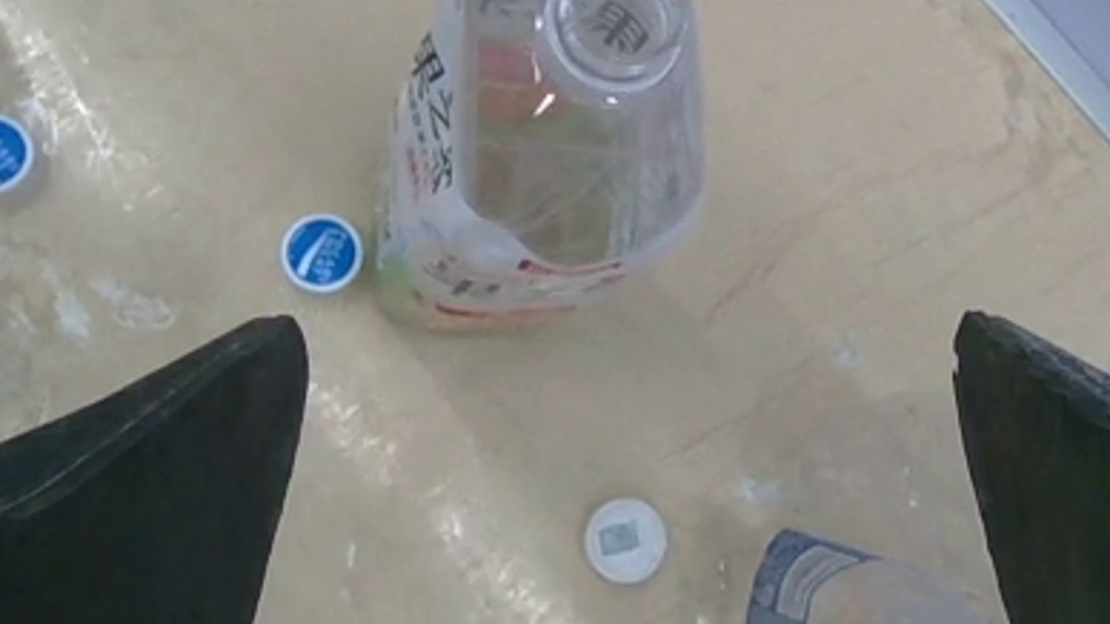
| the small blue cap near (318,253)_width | 2.8 cm |
